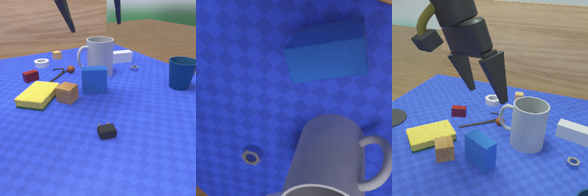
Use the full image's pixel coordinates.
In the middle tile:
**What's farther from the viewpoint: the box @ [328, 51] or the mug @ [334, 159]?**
The mug

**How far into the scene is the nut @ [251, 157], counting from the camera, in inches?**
14.9 inches

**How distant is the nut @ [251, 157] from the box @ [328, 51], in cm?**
23.6 centimeters

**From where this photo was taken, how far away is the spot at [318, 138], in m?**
0.276 meters

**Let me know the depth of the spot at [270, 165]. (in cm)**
38.6 centimeters

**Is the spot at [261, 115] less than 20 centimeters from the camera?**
Nope

